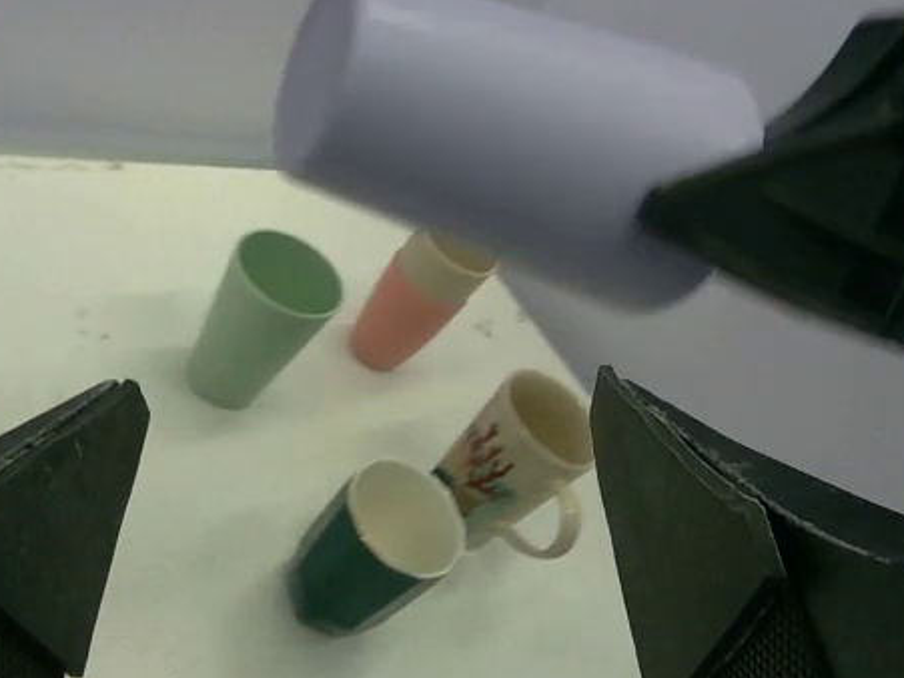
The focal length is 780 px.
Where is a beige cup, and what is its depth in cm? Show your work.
Location: (516, 460)
Endpoints: (504, 539), (527, 372)
Size in pixels = √((527 - 504)² + (539 - 372)²) = 169 px
Real size ≈ 13.2 cm
Distance = focal length · real size / size in pixels = 780 · 13.2 / 169 = 60.9 cm
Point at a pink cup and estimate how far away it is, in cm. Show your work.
Location: (431, 277)
Endpoints: (384, 273), (444, 324)
Size in pixels = √((444 - 384)² + (324 - 273)²) = 79 px
Real size ≈ 6.9 cm
Distance = focal length · real size / size in pixels = 780 · 6.9 / 79 = 68.1 cm
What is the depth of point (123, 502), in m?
0.142
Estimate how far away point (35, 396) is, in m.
0.530
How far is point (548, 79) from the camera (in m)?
0.208
